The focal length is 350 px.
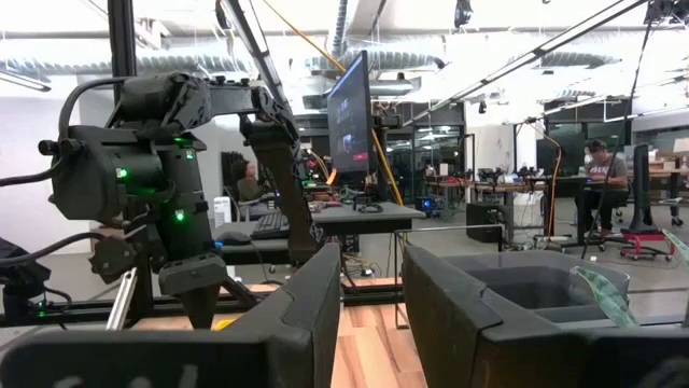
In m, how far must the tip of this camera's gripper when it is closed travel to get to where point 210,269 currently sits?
0.253

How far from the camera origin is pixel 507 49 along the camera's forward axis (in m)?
4.124

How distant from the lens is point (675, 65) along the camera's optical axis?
4202 millimetres

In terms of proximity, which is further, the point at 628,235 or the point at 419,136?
the point at 419,136

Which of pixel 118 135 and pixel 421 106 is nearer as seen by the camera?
pixel 118 135

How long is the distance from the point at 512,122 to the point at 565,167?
42.55 inches

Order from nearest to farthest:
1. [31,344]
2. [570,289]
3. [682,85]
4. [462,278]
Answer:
[31,344], [462,278], [570,289], [682,85]

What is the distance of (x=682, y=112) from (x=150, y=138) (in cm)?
611.1

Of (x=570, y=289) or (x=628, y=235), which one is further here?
(x=628, y=235)

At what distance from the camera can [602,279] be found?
0.737ft

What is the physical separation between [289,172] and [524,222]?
3.999 meters

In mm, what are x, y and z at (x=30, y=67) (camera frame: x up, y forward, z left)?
(1337, 3602, 3249)

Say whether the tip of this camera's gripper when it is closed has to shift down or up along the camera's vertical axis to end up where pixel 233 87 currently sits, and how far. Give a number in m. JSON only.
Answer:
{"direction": "up", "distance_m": 0.151}

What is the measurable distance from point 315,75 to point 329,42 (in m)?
0.889

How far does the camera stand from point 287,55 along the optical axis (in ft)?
13.194

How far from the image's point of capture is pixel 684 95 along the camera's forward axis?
14.327 ft

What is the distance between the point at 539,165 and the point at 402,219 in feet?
12.989

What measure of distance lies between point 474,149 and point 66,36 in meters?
4.939

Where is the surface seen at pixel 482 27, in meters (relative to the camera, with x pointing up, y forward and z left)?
(1.820, 3.745, -1.527)

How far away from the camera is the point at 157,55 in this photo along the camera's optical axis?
11.958ft

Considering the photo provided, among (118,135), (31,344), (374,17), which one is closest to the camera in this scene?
(31,344)

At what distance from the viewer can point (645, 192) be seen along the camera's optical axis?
3.647m

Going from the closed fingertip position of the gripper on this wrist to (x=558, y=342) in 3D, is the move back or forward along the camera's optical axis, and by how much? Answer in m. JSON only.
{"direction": "back", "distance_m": 0.067}

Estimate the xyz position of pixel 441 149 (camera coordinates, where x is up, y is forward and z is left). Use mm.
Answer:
(664, 4995, -1434)

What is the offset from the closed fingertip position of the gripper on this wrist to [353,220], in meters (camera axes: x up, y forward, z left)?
(-0.059, 0.980, -0.026)

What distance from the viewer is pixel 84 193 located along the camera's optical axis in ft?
0.935

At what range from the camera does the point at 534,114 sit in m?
4.736
